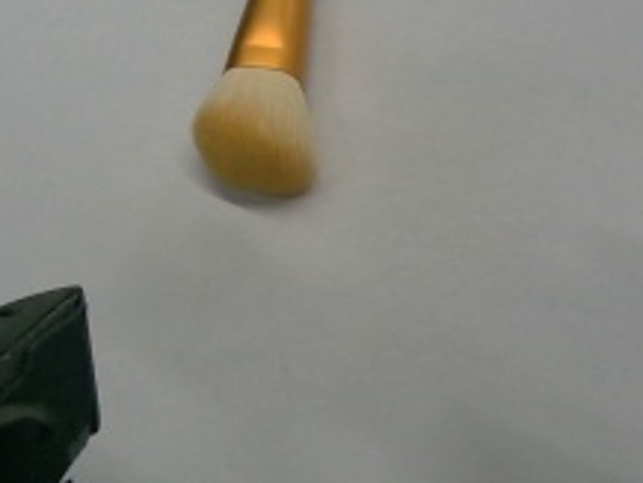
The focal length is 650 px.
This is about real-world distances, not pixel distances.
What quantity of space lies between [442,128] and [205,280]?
0.252ft

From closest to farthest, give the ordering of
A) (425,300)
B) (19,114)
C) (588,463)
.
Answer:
1. (588,463)
2. (425,300)
3. (19,114)

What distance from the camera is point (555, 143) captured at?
0.563 ft

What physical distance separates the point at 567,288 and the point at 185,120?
118 mm

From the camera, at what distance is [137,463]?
15.1 cm

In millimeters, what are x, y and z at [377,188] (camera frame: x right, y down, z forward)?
(15, -14, 174)

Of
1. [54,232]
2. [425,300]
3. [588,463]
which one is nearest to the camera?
[588,463]

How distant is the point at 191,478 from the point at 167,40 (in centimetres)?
13.7

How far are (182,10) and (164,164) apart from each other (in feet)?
0.196

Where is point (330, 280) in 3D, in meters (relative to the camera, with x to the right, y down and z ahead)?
(0.002, 0.010, 0.164)

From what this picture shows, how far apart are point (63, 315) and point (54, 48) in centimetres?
16.2

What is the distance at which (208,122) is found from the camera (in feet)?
0.557

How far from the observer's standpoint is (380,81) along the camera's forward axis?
0.624ft

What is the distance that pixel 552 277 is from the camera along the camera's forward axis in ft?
0.509

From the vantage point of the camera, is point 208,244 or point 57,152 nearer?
point 208,244

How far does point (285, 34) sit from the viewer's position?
185 millimetres

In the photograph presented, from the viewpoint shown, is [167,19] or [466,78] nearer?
[466,78]

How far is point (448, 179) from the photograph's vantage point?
6.76 inches

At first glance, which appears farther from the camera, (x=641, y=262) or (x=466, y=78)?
(x=466, y=78)

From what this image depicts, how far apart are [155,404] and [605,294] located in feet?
0.369

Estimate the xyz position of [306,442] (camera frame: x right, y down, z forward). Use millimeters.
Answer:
(-3, 47, 147)

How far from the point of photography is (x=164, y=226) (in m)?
0.180

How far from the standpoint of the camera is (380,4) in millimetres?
203
